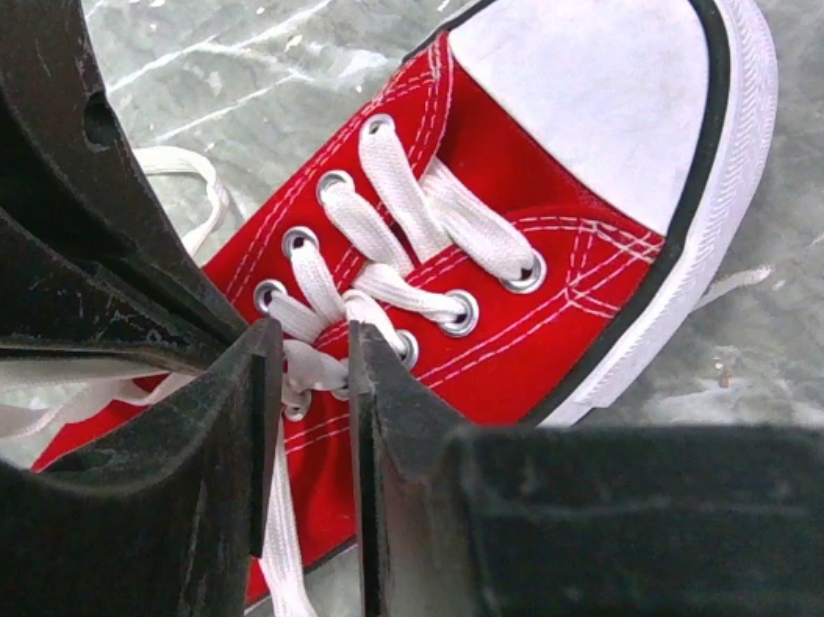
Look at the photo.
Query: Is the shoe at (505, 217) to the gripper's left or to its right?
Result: Right, as far as I can tell.
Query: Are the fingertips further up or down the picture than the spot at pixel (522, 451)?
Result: The fingertips are further up in the picture.
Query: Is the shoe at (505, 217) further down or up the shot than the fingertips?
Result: The shoe at (505, 217) is further up in the shot.
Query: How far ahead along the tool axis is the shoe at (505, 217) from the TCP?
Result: 0.5 inches.
